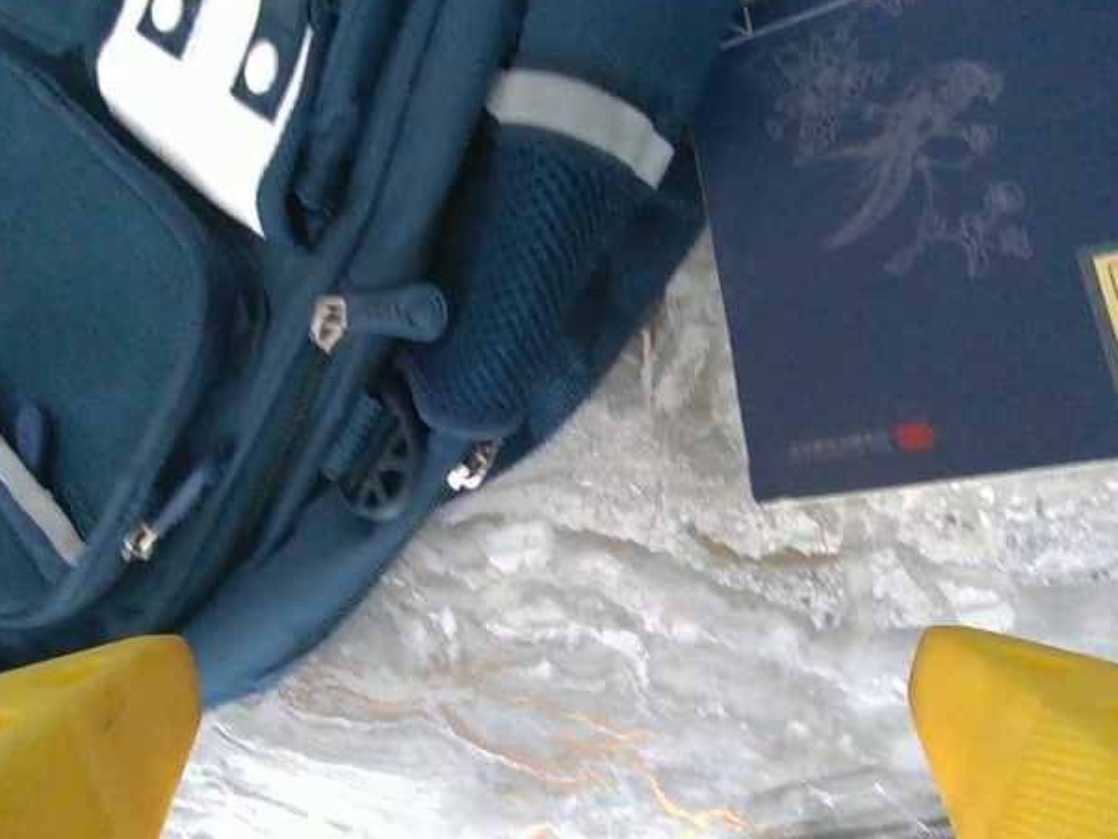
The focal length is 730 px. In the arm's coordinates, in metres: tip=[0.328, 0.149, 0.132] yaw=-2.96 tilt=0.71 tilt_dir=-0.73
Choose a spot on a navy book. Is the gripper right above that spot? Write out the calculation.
Navy book: pixel (920, 119)
Going straight down, the gripper lands at: (755, 560)
Offset right in the picture ~ 0.047 m
Offset up in the picture ~ 0.106 m
Picture right, in the arm's axes = (cos(yaw), sin(yaw)) = (cos(-2.96), sin(-2.96)) = (-0.984, -0.181)
Picture up, in the arm's axes = (-sin(yaw), cos(yaw)) = (0.181, -0.984)
Move = offset right * picture right + offset up * picture up = 0.047 * (-0.984, -0.181) + 0.106 * (0.181, -0.984) = (-0.027, -0.113) m
Target = tip + move = (0.328, 0.149) + (-0.027, -0.113) = (0.301, 0.036) m
Distance to move = sqrt((-0.027)**2 + (-0.113)**2) = 0.116 m
Lined up (within 0.02 m)? 0.116 >= 0.02, so no
